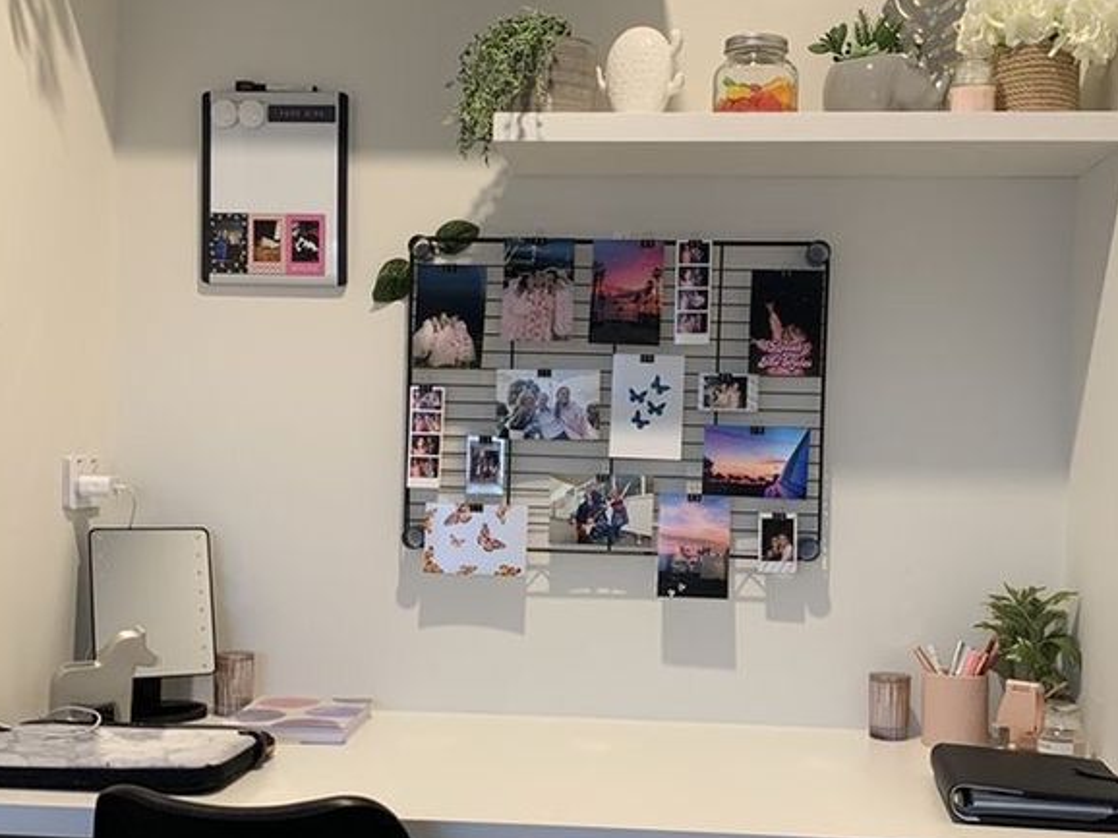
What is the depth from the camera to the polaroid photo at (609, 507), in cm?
230.1
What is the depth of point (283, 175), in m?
2.311
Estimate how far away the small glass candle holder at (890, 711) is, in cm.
220.3
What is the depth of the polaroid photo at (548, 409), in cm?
229.5
